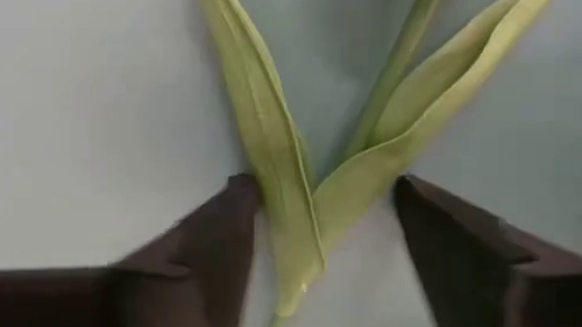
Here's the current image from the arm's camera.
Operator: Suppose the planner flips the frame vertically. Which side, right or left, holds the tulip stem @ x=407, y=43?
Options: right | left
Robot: right
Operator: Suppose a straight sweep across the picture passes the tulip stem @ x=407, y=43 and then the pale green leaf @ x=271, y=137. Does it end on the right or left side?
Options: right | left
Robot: left
